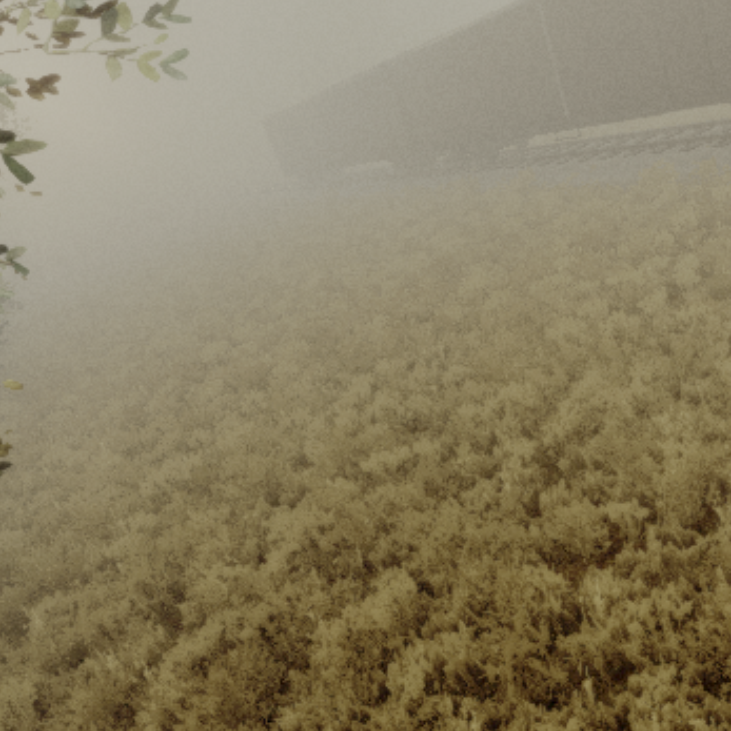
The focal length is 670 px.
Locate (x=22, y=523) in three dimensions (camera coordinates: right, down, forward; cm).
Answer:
(-543, 255, 1199)

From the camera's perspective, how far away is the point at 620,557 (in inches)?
229

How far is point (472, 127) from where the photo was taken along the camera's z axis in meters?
23.9

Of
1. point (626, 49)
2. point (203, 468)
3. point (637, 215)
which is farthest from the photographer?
point (626, 49)

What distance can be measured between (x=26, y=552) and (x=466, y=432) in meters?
6.25

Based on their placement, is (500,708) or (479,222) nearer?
(500,708)

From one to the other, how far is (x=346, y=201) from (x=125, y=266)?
47.9ft

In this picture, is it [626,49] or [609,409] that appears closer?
[609,409]

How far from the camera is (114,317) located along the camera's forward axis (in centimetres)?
2767

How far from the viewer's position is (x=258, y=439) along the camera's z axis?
36.4 feet

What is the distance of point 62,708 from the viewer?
7.08m

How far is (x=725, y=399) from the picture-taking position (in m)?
6.99

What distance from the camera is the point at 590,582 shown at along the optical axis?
512 cm

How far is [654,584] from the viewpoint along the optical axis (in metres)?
5.54

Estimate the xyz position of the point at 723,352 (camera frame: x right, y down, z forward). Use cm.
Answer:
(444, -16, 775)

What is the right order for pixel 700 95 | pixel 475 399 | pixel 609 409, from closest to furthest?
1. pixel 609 409
2. pixel 475 399
3. pixel 700 95

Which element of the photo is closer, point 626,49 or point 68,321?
point 626,49

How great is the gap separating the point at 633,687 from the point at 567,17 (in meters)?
17.7

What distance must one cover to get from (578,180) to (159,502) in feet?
48.1

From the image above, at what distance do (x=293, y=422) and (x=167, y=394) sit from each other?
4.76m

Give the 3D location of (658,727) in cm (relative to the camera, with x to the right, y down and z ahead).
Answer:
(190, 234, 413)

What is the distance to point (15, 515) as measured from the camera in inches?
491

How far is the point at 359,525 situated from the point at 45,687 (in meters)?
3.63
